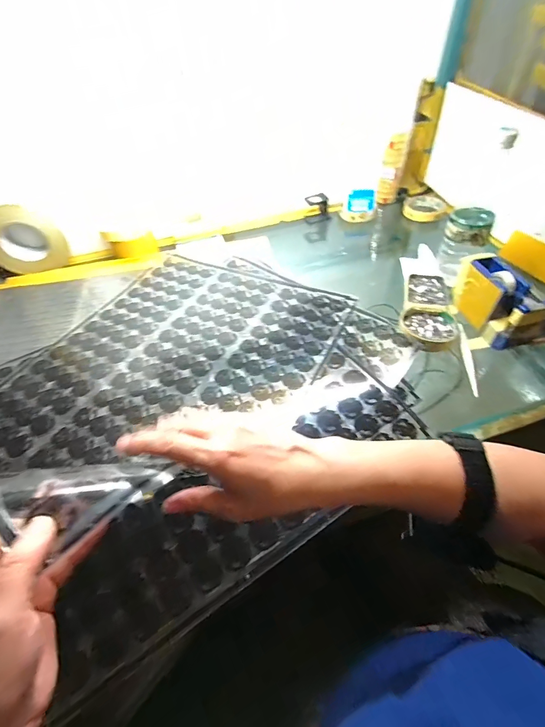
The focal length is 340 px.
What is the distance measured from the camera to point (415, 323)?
1.763 ft

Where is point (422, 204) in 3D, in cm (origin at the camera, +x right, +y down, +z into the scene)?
(36.2, -38.3, 83.1)

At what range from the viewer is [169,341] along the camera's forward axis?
0.540 metres

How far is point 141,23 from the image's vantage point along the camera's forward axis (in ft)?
2.439

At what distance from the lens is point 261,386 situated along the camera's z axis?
0.464 metres

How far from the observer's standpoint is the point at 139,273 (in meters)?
0.681

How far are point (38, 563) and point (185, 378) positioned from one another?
29.6 cm

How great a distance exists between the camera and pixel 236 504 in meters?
0.252

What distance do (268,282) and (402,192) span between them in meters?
0.519

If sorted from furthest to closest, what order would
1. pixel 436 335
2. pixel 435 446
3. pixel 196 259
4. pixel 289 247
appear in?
pixel 289 247, pixel 196 259, pixel 436 335, pixel 435 446

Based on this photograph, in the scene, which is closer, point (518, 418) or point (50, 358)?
point (518, 418)

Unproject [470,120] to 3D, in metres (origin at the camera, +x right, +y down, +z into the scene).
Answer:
(0.406, -0.499, 0.705)

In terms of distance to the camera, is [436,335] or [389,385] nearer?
[389,385]

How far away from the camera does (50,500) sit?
0.794 ft

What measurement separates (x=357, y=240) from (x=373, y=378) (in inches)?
21.57

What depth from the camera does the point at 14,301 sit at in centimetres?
65.4

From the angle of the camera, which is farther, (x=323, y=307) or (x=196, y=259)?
(x=196, y=259)

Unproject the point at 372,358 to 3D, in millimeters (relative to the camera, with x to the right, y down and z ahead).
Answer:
(141, -7, 484)

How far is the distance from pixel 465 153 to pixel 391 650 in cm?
90.5

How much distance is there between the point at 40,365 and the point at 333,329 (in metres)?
0.448

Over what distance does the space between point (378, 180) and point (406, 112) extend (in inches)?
5.72

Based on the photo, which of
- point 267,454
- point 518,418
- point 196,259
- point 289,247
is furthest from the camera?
point 289,247

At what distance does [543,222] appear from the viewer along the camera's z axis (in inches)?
24.12
